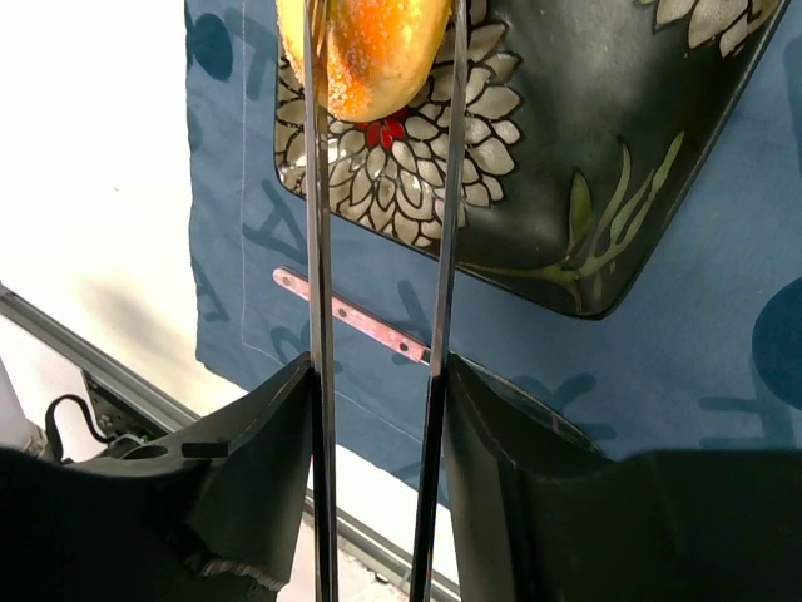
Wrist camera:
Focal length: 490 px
(1) How much does the wrist need to advance for the fingertips to be even with the plate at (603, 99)?
Solution: ~4.1 inches
(2) how far forward must the claw go to be level with the doughnut
Solution: ~4.1 inches
(3) Is the tool tip left of the plate?
Solution: yep
